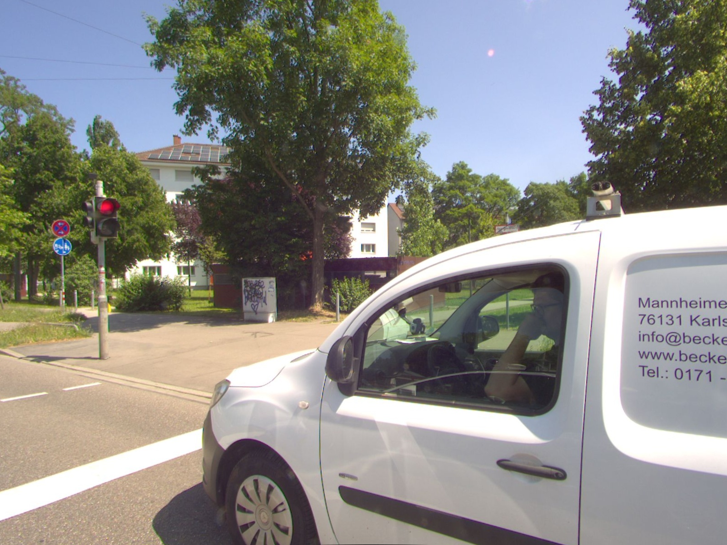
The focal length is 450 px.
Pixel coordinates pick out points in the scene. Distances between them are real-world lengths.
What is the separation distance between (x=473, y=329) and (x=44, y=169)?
39394 millimetres

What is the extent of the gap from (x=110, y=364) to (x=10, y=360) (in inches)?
93.0

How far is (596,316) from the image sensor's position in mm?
1499

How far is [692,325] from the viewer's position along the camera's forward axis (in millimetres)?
1373

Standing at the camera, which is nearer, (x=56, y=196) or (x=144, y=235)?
(x=144, y=235)

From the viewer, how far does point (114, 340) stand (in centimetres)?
1069

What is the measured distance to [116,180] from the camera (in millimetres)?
28687

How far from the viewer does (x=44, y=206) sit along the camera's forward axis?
33571 mm

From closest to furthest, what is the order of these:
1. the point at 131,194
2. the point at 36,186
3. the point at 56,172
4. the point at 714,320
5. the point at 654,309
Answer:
the point at 714,320
the point at 654,309
the point at 131,194
the point at 56,172
the point at 36,186

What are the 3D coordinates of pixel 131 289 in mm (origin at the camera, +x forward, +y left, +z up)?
(19497, 10054, -708)

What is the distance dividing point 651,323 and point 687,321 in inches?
3.7

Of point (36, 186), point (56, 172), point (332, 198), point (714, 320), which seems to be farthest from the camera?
point (36, 186)

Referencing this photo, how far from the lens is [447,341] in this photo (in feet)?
11.0

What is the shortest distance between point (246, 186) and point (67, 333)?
793 centimetres

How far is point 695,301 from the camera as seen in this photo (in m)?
1.42

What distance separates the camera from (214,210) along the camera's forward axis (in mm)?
16487

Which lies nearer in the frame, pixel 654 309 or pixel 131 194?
pixel 654 309

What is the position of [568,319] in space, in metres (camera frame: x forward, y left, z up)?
(1.71, -0.79, -0.18)

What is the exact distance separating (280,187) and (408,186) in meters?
5.72

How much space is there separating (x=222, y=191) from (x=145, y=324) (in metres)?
5.36

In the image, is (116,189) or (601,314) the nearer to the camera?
(601,314)

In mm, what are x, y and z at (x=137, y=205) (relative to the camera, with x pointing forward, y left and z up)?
(30273, 15157, 4304)

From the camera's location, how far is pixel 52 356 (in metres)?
9.07
